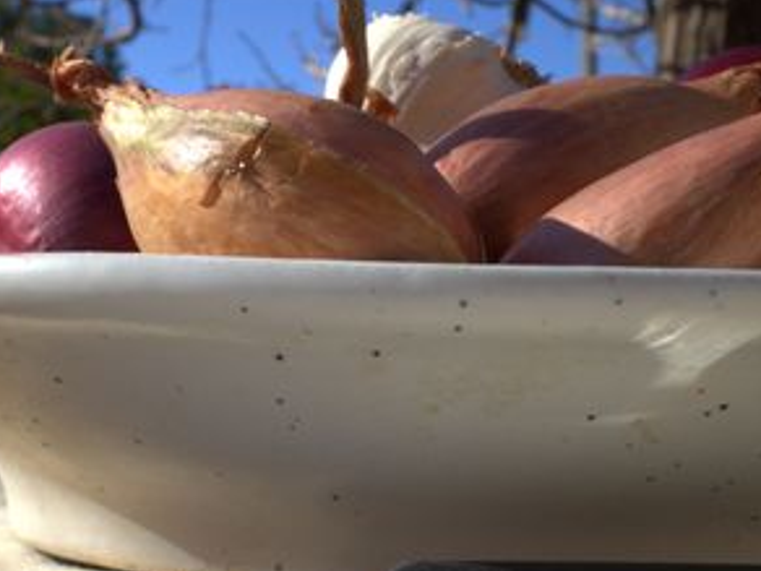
- What's the distance between the spot at pixel (582, 215) and the onion near (264, 175)? Round it.
- Roughly 6 cm
- I need to know: is the onion near (264, 175) over 20 cm from the camera?
- Yes
- How far does the camera sit from the spot at pixel (121, 439)? Round it.
- Roughly 36 cm
- For this image, determine the depth of the spot at pixel (603, 126). Round it.
- Roughly 39 cm
- What distance separates the spot at pixel (121, 329) from the garlic bulb near (433, 74)? Round it.
- Roughly 16 cm
